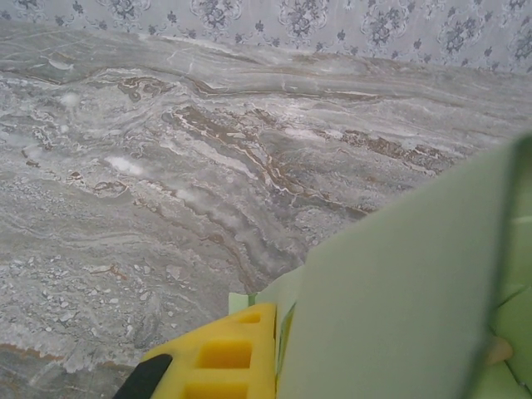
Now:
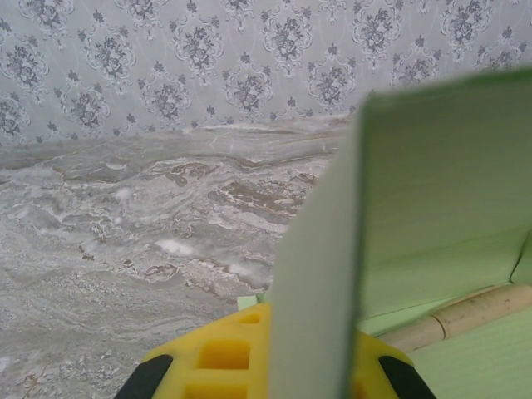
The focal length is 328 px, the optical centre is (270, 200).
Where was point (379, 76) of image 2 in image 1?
[351, 17]
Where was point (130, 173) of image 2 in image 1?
[77, 76]
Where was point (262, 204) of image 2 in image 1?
[214, 135]
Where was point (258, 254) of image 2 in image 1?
[205, 183]
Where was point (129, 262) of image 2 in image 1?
[77, 174]
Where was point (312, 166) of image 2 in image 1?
[269, 103]
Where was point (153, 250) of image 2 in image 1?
[102, 166]
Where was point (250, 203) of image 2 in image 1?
[203, 131]
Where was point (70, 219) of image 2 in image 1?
[8, 118]
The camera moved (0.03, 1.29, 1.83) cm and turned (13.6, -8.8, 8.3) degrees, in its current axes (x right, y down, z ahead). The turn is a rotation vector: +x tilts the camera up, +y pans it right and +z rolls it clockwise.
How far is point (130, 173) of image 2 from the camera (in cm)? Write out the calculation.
Same point in image 1: (77, 76)
Lens distortion: small
Without the rotation = (77, 76) rotated by (-13.6, 8.8, -8.3) degrees = (138, 186)
Parallax in y = 186 - 173 = 13 px
Pixels from centre = 186 - 200 = -14 px
Depth = (focal length · move down - pixels from centre · move ahead) / parallax = (328 · 1.29 - (-14) · 1.83) / 13 = (423.12 - (-25.62)) / 13 = 448.74 / 13 = 34.5 cm
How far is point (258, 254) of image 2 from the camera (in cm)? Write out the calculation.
Same point in image 1: (205, 183)
Lens distortion: small
Without the rotation = (205, 183) rotated by (-13.6, 8.8, -8.3) degrees = (259, 267)
Parallax in y = 267 - 254 = 13 px
Pixels from centre = 267 - 200 = 67 px
Depth = (focal length · move down - pixels from centre · move ahead) / parallax = (328 · 1.29 - 67 · 1.83) / 13 = (423.12 - 122.61) / 13 = 300.51 / 13 = 23.1 cm
